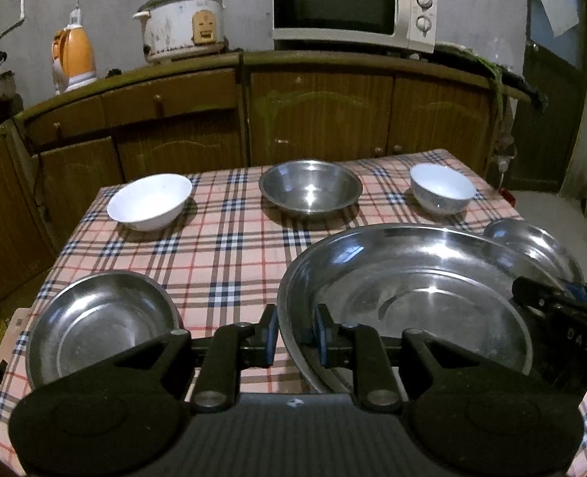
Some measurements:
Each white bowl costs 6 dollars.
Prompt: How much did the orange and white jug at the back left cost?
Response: The photo doesn't show what the jug cost, so I can't tell.

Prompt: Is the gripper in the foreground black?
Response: Yes, the gripper in the foreground is black.

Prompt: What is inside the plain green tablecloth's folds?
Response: The tablecloth is checked, not plain green.

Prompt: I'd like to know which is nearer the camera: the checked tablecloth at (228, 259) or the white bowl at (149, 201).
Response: Should be the checked tablecloth.

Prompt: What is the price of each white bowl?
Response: Each white bowl costs 6 dollars.

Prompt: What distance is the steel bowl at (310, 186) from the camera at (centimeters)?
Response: Its depth is about 52.3 cm.

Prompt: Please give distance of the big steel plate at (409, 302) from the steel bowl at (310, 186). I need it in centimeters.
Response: Roughly 35.3 cm.

